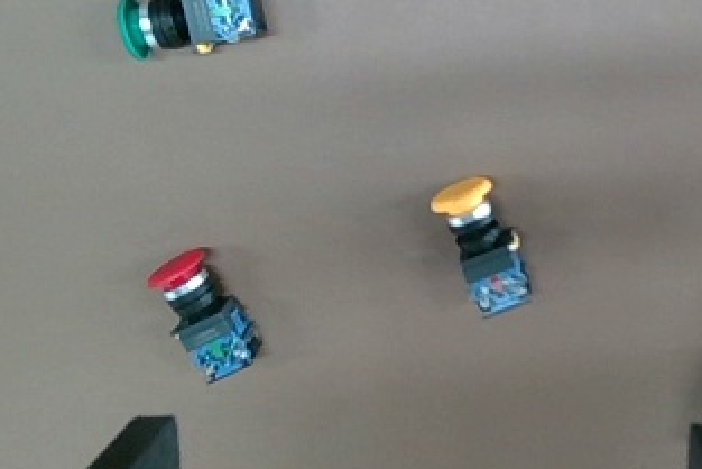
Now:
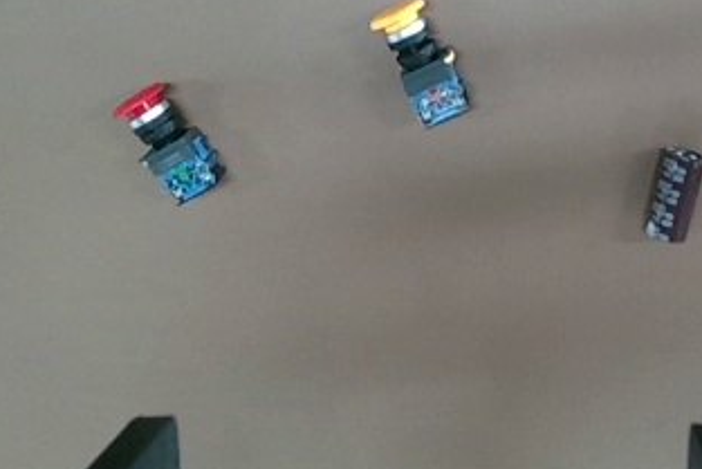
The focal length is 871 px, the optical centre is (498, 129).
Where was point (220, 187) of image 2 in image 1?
[256, 364]
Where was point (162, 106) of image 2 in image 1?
[201, 277]
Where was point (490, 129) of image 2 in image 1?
[551, 317]
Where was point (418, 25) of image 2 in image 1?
[483, 209]
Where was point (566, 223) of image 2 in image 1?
[625, 418]
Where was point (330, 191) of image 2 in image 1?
[373, 372]
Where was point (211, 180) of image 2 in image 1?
[247, 358]
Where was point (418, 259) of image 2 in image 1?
[462, 448]
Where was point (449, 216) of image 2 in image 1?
[499, 405]
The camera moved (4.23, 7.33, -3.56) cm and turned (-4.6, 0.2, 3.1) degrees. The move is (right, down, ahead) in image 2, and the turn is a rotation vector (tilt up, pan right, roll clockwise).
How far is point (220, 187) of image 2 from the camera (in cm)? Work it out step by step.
Match in image 1: (256, 364)
Lens distortion: small
Without the rotation = (256, 364) rotated by (4.6, -0.2, -3.1) degrees = (268, 303)
Shift in y = 303 − 187 = 116 px
Pixels from centre = 303 − 129 = 174 px
Depth = (focal length × move down − pixels from centre × move ahead) ÷ shift = (871 × 7.33 − 174 × (-3.56)) ÷ 116 = (6384.43 − (-619.44)) ÷ 116 = 7003.87 ÷ 116 = 60.4 cm
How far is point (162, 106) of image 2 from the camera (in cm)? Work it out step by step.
Match in image 1: (201, 277)
Lens distortion: small
Without the rotation = (201, 277) rotated by (4.6, -0.2, -3.1) degrees = (207, 222)
Shift in y = 222 − 106 = 116 px
Pixels from centre = 222 − 129 = 93 px
Depth = (focal length × move down − pixels from centre × move ahead) ÷ shift = (871 × 7.33 − 93 × (-3.56)) ÷ 116 = (6384.43 − (-331.08)) ÷ 116 = 6715.51 ÷ 116 = 57.9 cm
